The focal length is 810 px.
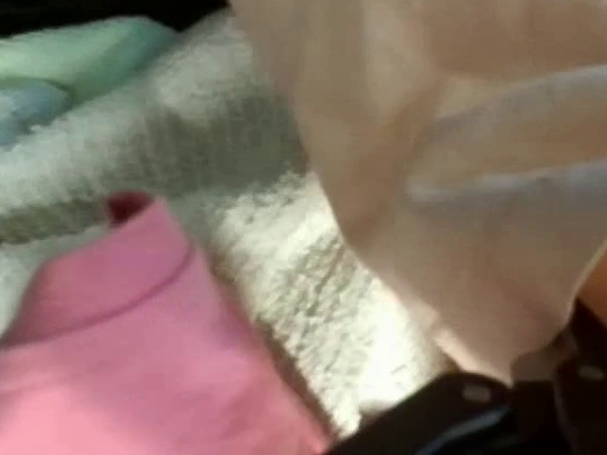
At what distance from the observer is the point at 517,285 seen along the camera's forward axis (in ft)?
0.444

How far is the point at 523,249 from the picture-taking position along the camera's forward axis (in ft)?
0.433

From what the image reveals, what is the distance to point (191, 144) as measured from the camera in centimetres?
22.4

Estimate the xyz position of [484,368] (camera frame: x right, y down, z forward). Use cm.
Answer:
(3.4, 2.7, 15.1)

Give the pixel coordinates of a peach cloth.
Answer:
[508, 101]

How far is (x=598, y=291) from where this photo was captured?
0.137 m

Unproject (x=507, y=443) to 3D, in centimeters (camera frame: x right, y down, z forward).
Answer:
(3.0, 3.2, 11.5)

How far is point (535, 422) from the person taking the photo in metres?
0.118

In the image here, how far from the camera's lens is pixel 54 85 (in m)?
0.246

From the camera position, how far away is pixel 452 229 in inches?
5.54

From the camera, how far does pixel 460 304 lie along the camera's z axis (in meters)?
0.146
